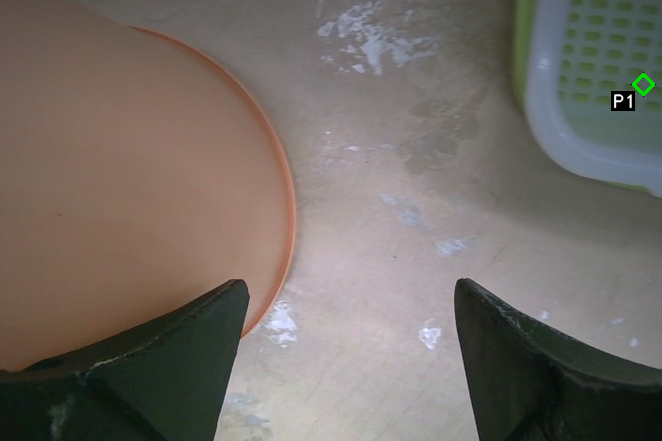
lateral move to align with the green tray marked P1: Right: 18.1 cm
